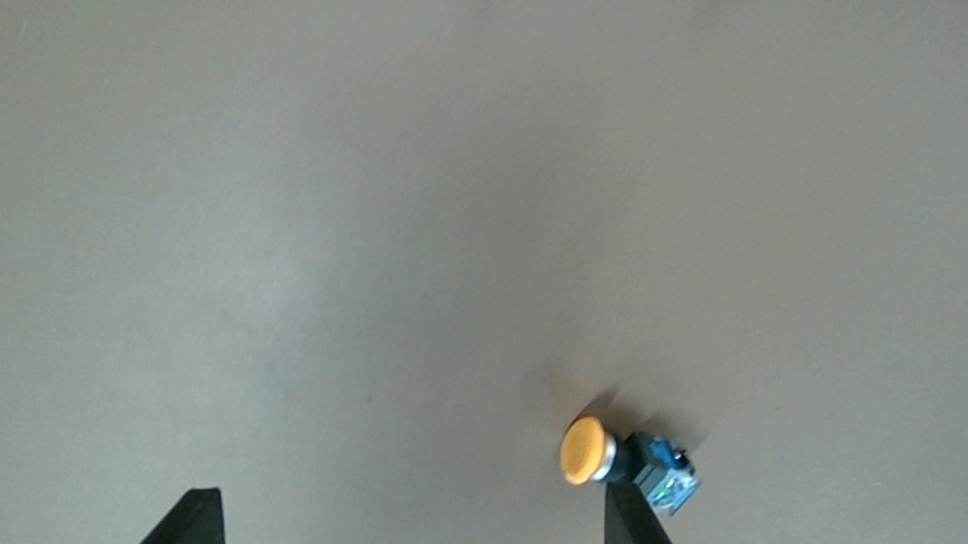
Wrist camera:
Does reaching the yellow button mean moving the hand left or right?
1. right
2. left

1

Depth estimate for the yellow button, please.
1. 14.8 in
2. 4.8 in
3. 8.5 in

1

